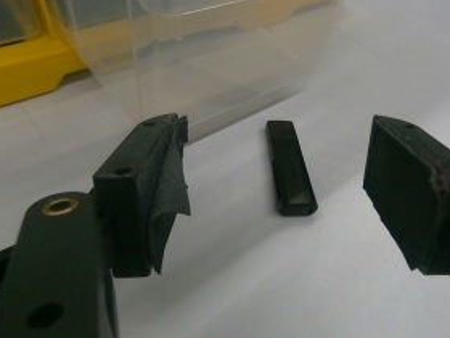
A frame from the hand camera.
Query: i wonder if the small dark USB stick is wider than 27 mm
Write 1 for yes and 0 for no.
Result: 0
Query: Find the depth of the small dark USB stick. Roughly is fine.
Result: 167 mm
